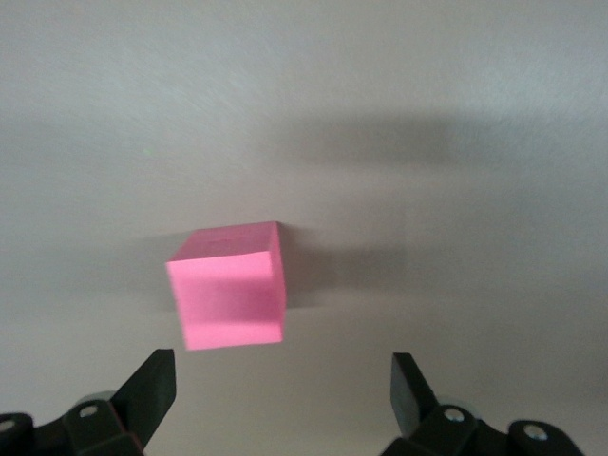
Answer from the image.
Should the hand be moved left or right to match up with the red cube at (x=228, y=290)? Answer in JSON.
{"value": "left"}
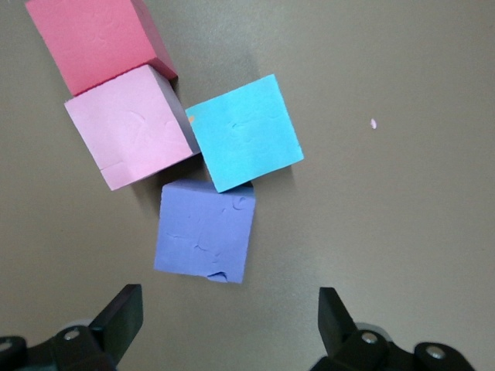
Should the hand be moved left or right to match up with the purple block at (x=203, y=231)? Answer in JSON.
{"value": "left"}
